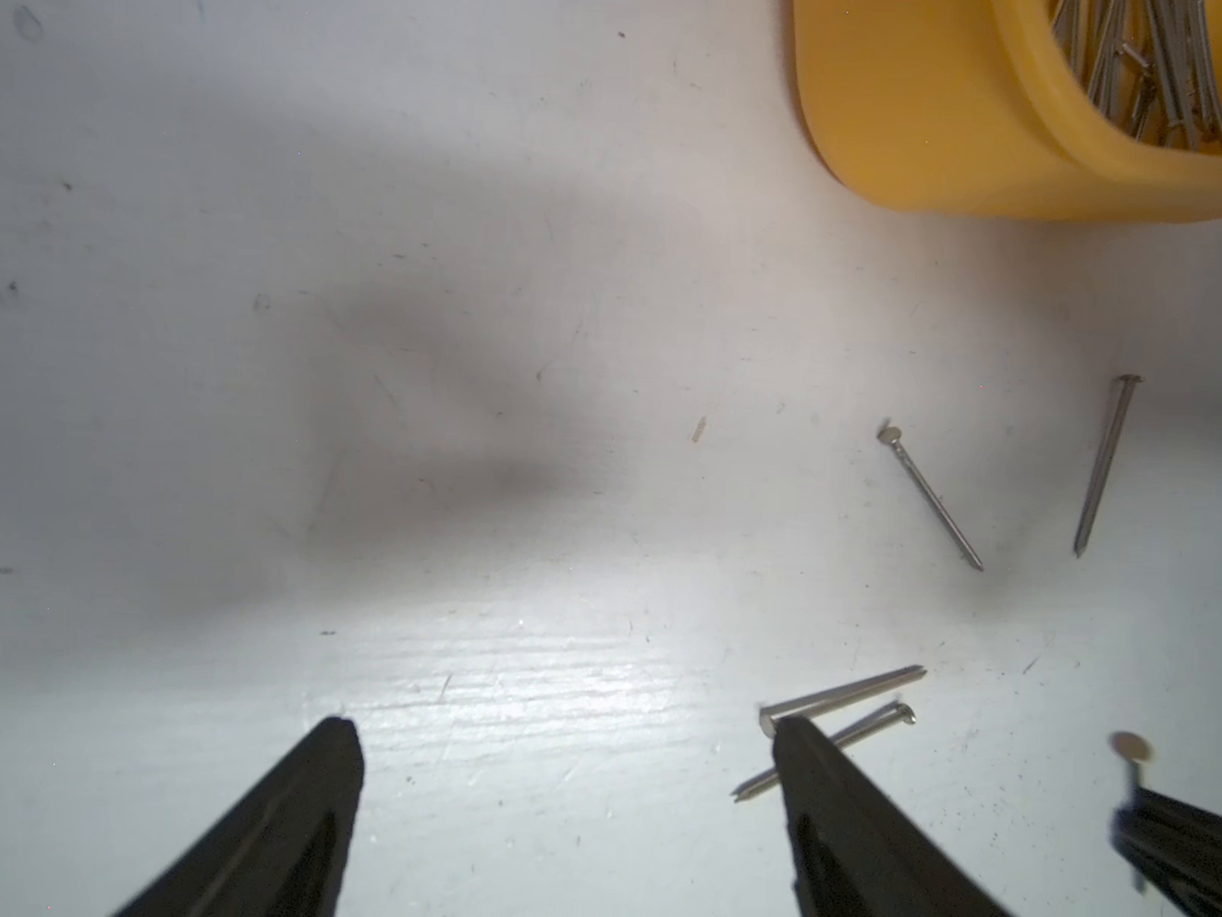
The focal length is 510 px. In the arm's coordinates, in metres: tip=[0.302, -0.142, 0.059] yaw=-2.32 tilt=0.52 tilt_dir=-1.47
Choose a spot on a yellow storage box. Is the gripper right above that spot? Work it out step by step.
Yellow storage box: pixel (918, 104)
Spot straight below the gripper: (511, 632)
Error right in the image ≈ 0.087 m
Error up in the image ≈ 0.122 m
Image right, in the arm's axes = (cos(yaw), sin(yaw)) = (cos(-2.32), sin(-2.32)) = (-0.681, -0.732)
Image up, in the arm's axes = (-sin(yaw), cos(yaw)) = (0.732, -0.681)
Move = error right × image right + error up × image up = 0.087 × (-0.681, -0.732) + 0.122 × (0.732, -0.681) = (0.030, -0.147) m
Goal = tip + move = (0.302, -0.142) + (0.030, -0.147) = (0.332, -0.289) m
Length of the move = √(0.030² + (-0.147)²) = 0.150 m
Lined up (within 0.02 m)? 0.150 ≥ 0.02, so no
